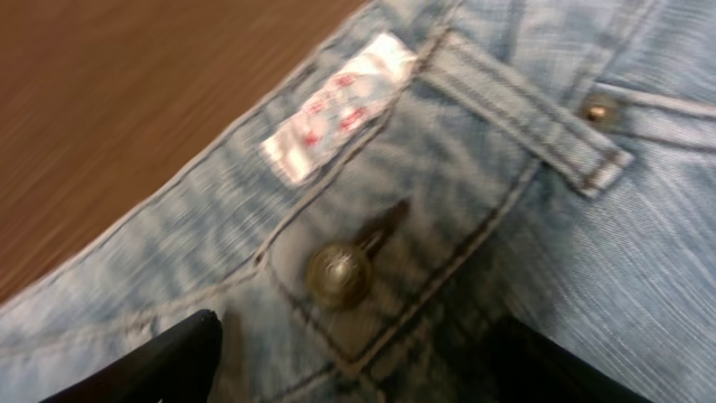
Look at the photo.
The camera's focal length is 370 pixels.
- Tell me the up/down offset of the denim near [555, 234] relative to the end effector's line of sight in the wrist image. Measure in mm. Reply in plain English.
- 21mm up.
- Determine if the denim near [555, 234] is positioned left of the end effector.
- No.
- The denim near [555, 234] — depth in mm? Reply in plain English.
- 99mm from the camera.
